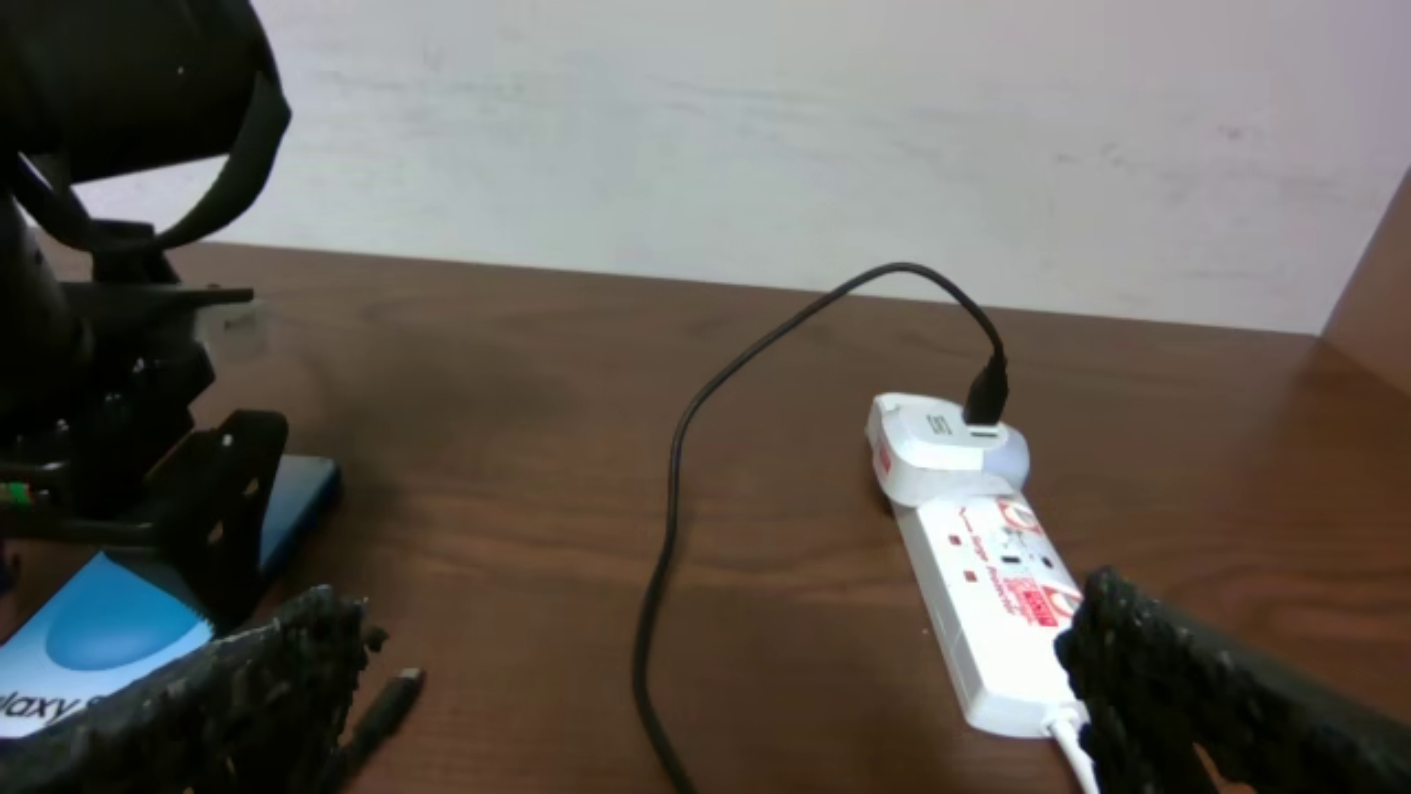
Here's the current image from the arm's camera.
how wide is the white adapter near (949,464), more than 10 centimetres?
Nope.
